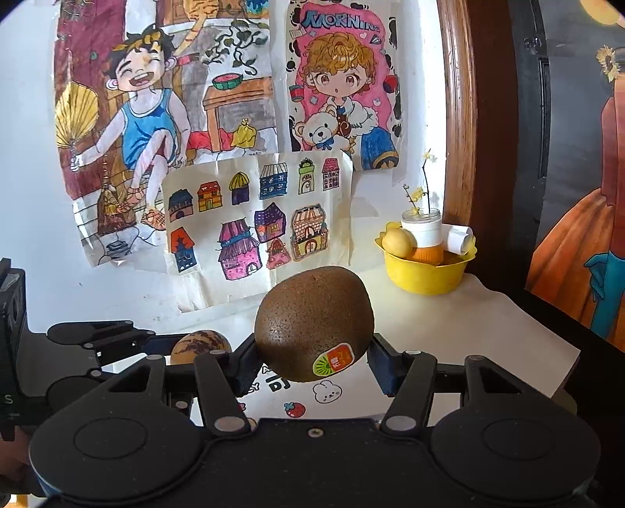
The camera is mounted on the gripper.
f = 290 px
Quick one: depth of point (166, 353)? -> ~21.6 cm
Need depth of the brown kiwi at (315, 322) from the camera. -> ~11.4 cm
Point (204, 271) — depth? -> ~50.4 cm
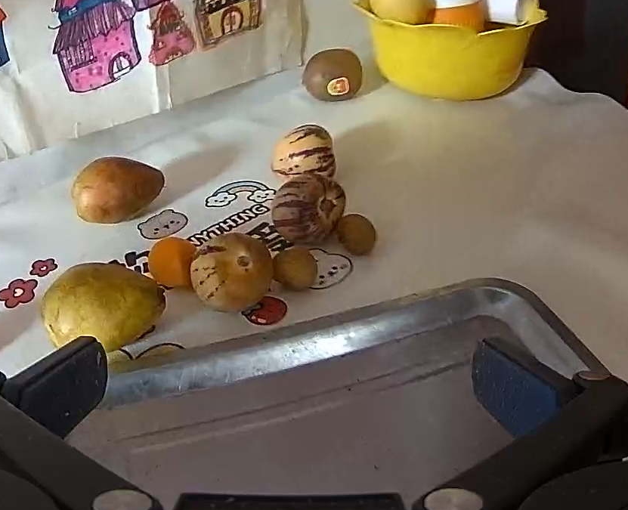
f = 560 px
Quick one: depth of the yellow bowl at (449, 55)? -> ~52.3 cm
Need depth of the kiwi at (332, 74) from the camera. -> ~57.2 cm
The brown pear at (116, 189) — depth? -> ~40.6 cm
